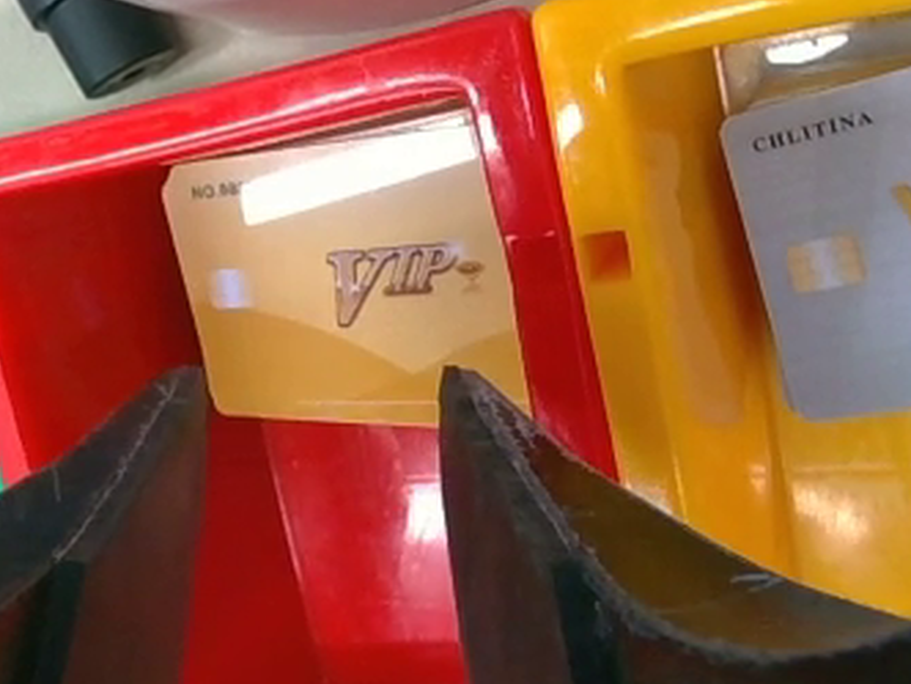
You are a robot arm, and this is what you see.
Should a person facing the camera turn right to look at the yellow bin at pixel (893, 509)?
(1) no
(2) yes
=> 1
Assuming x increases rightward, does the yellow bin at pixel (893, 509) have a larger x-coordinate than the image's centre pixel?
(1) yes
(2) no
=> 1
